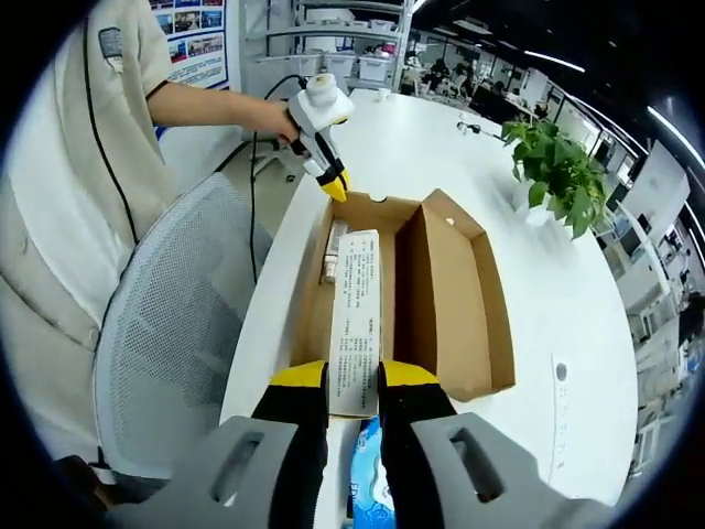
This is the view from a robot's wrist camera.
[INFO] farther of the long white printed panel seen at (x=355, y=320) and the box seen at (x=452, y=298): the box
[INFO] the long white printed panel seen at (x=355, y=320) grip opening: 2.7 centimeters
